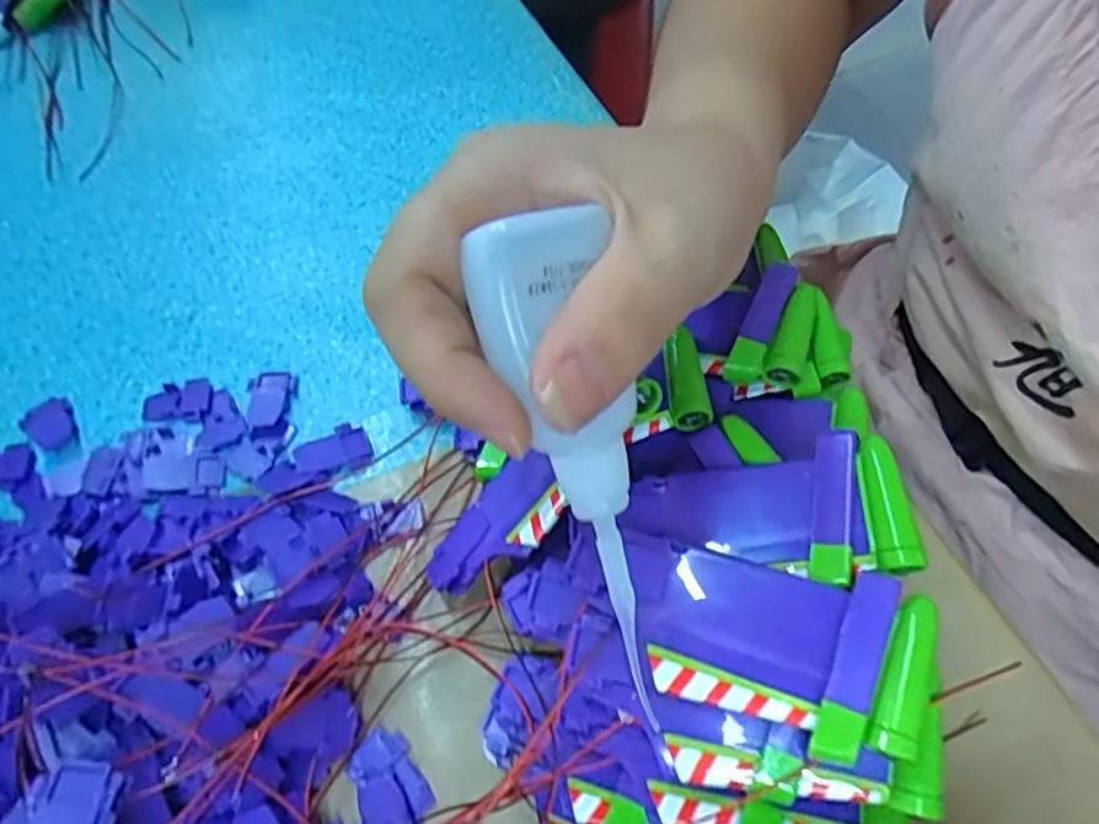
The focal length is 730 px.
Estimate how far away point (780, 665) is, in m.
0.174
